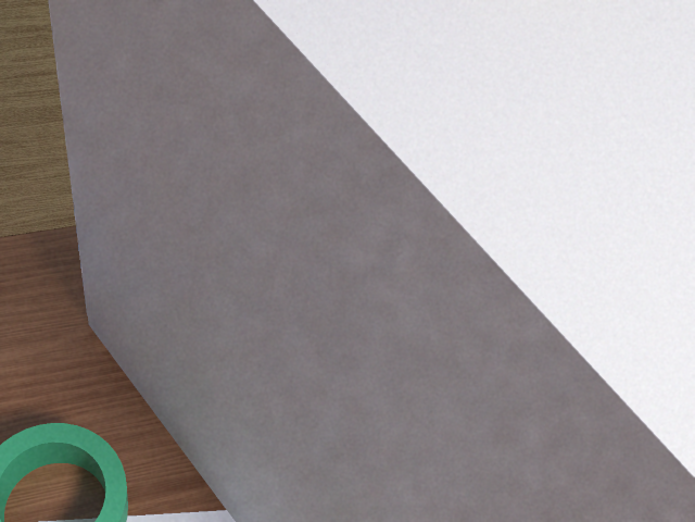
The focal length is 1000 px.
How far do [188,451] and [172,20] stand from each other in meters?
0.453

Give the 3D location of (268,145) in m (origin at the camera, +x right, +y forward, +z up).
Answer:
(-0.031, 0.397, 0.046)

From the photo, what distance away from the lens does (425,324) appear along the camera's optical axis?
370 millimetres

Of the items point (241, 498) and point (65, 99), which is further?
point (241, 498)

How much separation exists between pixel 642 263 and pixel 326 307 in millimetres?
153

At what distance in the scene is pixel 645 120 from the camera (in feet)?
1.155

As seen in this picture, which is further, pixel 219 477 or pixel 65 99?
pixel 219 477

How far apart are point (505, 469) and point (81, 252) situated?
442 mm

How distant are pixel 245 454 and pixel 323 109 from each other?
0.359 m

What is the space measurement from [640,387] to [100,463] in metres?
0.524

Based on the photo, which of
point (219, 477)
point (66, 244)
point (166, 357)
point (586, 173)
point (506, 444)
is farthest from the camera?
point (66, 244)

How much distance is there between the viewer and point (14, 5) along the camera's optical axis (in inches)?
78.99

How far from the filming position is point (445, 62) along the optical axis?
1.147 feet

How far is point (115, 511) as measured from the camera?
0.720 meters

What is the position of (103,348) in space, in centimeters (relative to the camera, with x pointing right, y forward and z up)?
(-20.2, 83.1, -7.2)

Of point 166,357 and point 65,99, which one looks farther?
point 166,357

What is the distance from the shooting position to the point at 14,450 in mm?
729

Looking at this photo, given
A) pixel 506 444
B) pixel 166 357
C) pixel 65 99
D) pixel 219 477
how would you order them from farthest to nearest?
pixel 219 477, pixel 166 357, pixel 65 99, pixel 506 444

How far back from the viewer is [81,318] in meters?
0.841

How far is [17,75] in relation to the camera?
6.315 ft

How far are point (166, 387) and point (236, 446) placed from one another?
0.315ft

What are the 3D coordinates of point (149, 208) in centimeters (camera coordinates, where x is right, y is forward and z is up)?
(-11.0, 55.6, 2.9)

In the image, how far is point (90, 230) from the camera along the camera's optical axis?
0.679 m
